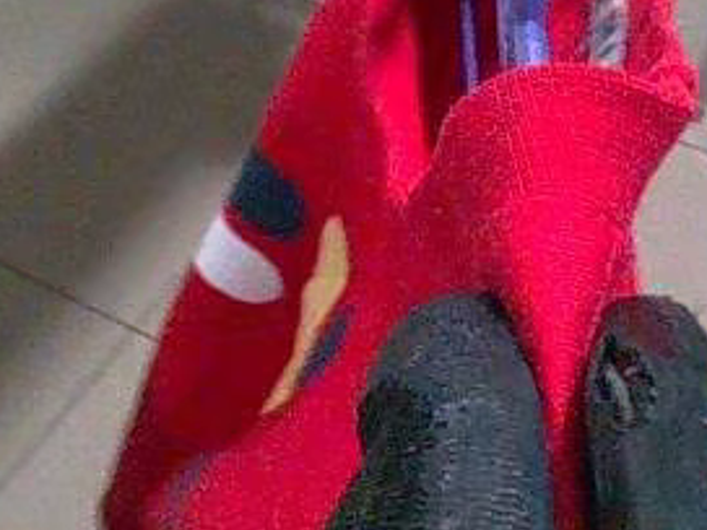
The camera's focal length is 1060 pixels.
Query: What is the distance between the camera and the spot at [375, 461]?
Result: 6.9 cm
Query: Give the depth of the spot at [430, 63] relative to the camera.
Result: 20.6 cm
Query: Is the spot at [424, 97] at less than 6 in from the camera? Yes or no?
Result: No
